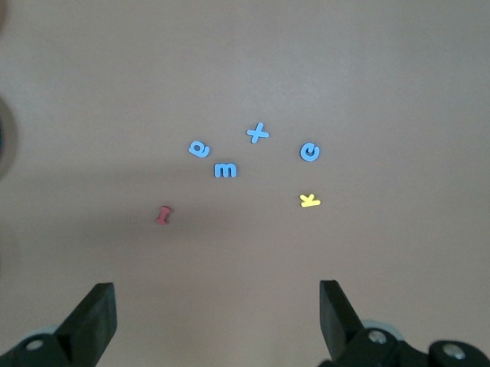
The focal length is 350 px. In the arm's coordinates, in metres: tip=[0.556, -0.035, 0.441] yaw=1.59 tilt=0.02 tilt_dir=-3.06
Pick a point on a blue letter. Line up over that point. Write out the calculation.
Blue letter: pixel (224, 169)
Spot straight below the gripper: (232, 169)
Gap right in the image ~ -0.015 m
Gap up in the image ~ -0.001 m
Image right, in the arm's axes = (cos(yaw), sin(yaw)) = (cos(1.59), sin(1.59)) = (-0.019, 1.000)
Image up, in the arm's axes = (-sin(yaw), cos(yaw)) = (-1.000, -0.019)
Move = gap right * image right + gap up * image up = -0.015 * (-0.019, 1.000) + (-0.001) * (-1.000, -0.019) = (0.001, -0.015) m
Target = tip + move = (0.556, -0.035) + (0.001, -0.015) = (0.557, -0.050) m
Distance to move = sqrt(0.001**2 + (-0.015)**2) = 0.015 m
Lined up to begin with (within 0.02 m)? 0.015 < 0.02, so yes
